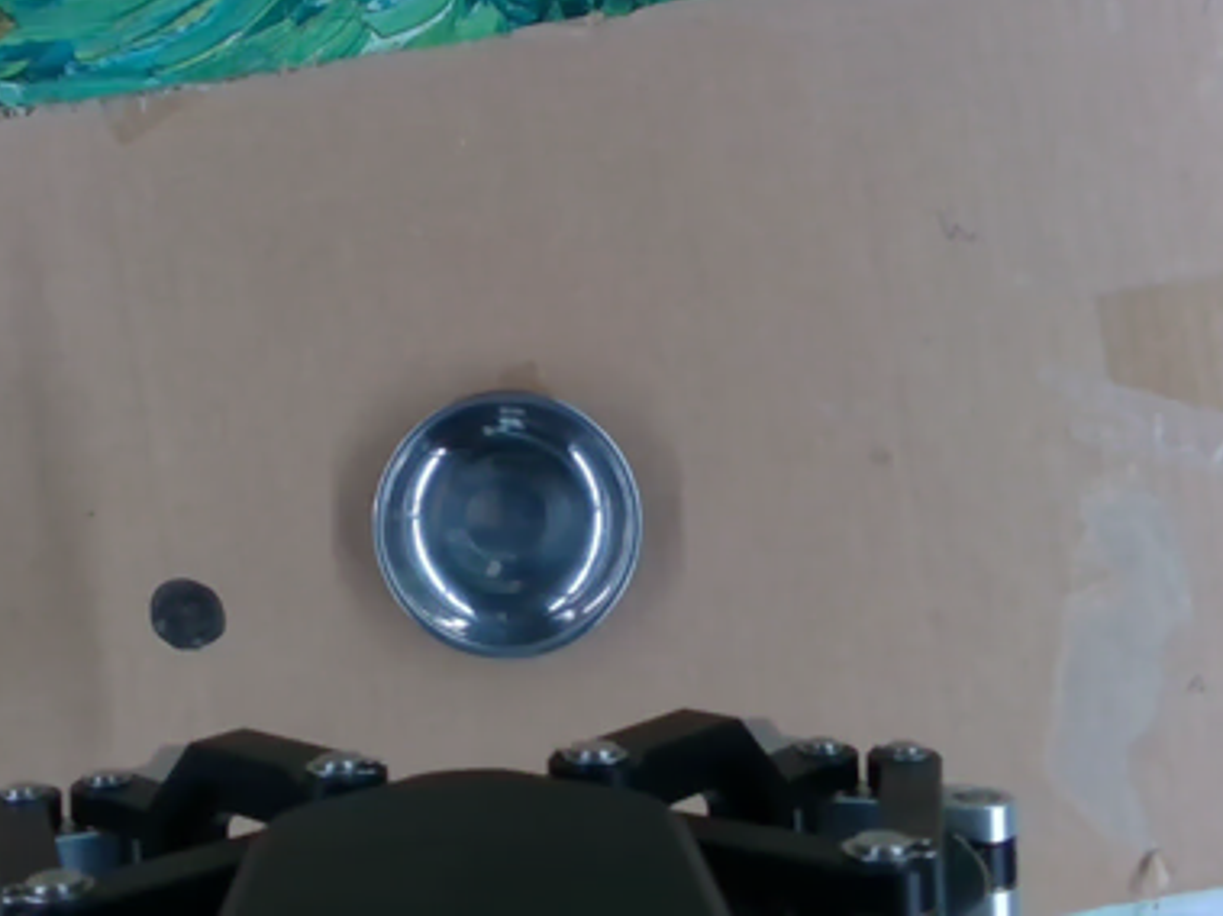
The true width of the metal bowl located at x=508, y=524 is 7.8 centimetres.
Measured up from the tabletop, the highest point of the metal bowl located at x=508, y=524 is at 2.1 centimetres.
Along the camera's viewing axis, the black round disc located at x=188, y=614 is 44.1 centimetres out.
